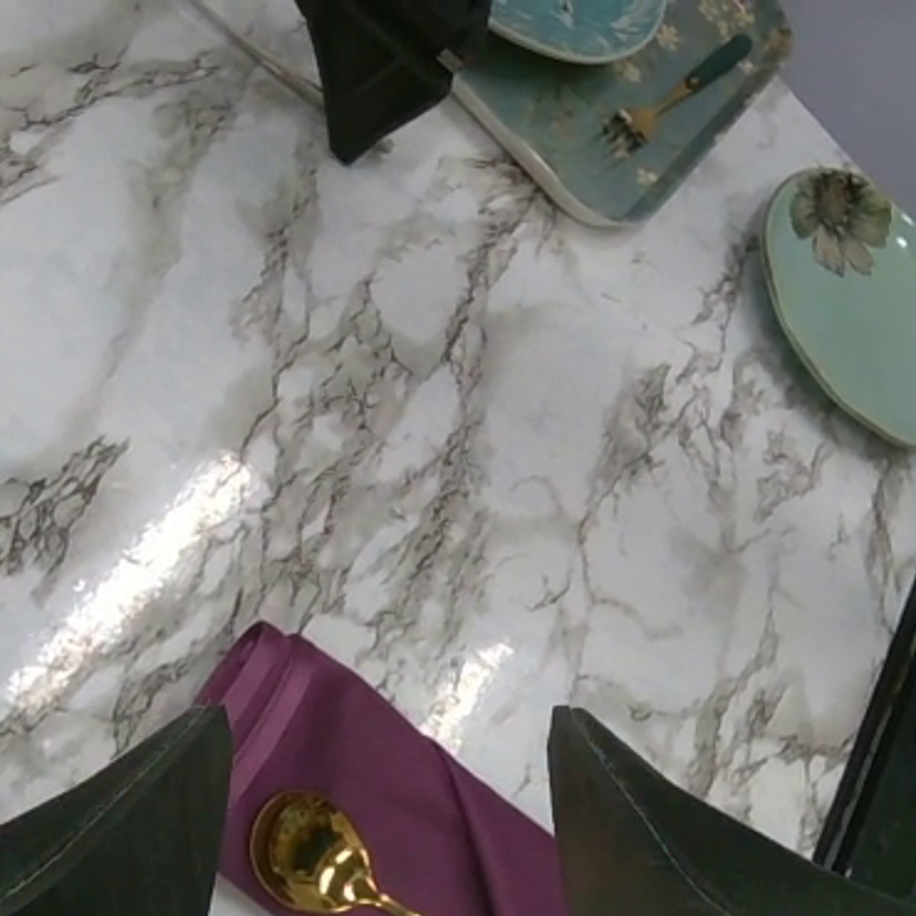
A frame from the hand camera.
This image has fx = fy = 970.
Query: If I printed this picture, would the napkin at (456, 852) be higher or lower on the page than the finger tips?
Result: Lower.
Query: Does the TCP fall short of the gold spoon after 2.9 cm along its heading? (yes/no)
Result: Yes.
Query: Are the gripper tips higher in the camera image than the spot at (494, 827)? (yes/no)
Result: Yes.
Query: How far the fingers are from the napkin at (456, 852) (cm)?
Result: ~24.8 cm.
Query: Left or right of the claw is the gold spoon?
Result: Left.
